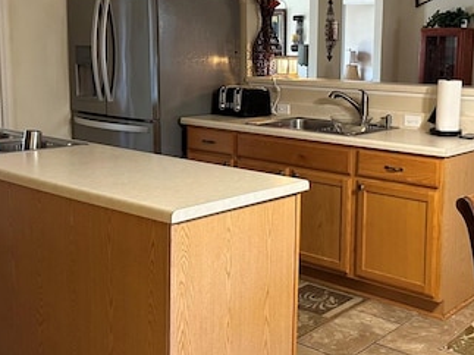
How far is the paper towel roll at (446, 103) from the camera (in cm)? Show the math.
Opposite edges: (449, 80), (447, 133)
Physical size ≈ 27.6 cm
Size in the image = √((449 - 447)² + (133 - 80)²) = 53 px
Focal length ≈ 650 px
Distance = focal length · physical size / size in the image = 650 · 27.6 / 53 = 338.5 cm
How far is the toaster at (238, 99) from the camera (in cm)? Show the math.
Opposite edges: (212, 101), (271, 101)
Physical size ≈ 38.3 cm
Size in the image = 271 - 212 = 59 px
Distance = focal length · physical size / size in the image = 650 · 38.3 / 59 = 421.9 cm
